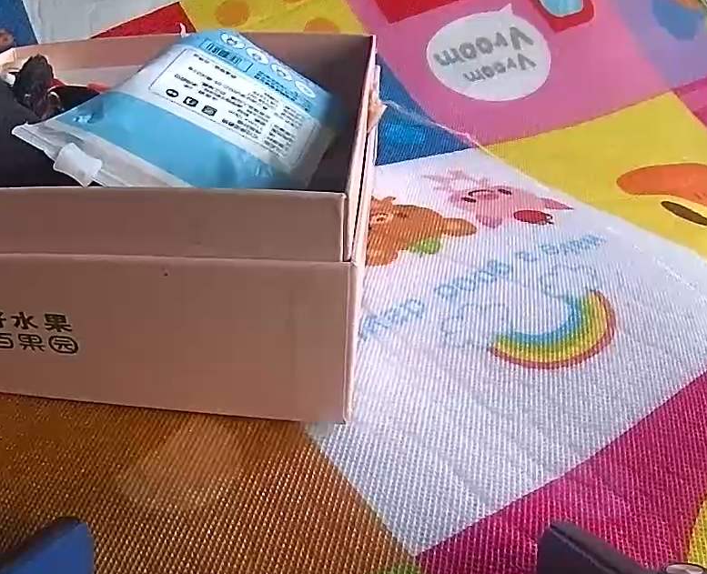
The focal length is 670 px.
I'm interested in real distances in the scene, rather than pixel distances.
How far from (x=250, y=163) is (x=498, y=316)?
9.9cm

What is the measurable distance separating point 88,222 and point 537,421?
13.4cm

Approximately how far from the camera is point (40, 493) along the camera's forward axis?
0.158 meters

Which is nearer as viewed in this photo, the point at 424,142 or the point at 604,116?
the point at 424,142

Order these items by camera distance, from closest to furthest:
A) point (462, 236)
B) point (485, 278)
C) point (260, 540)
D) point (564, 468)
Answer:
point (260, 540) < point (564, 468) < point (485, 278) < point (462, 236)

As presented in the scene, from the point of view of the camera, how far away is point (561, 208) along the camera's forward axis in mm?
315

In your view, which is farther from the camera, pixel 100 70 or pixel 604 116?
pixel 604 116

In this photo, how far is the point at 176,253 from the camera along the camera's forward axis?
0.159 meters

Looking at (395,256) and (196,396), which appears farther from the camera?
(395,256)

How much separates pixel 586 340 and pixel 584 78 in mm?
283

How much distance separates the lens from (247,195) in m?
0.152

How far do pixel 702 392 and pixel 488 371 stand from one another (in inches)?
2.88

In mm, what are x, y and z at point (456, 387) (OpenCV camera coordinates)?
(31, 30, 202)

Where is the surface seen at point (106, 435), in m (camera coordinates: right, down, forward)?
(-0.069, 0.041, 0.178)

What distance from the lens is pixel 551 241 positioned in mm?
280

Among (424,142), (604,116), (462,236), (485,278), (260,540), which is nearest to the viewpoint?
(260,540)

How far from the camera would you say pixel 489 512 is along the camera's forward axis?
161 millimetres

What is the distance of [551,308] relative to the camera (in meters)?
0.236

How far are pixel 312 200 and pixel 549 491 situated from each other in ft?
0.315

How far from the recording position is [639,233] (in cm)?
29.2

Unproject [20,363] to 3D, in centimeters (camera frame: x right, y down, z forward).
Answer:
(-9.7, 2.1, 18.0)

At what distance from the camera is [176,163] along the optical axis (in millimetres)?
183

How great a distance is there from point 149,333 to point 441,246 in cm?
13.9
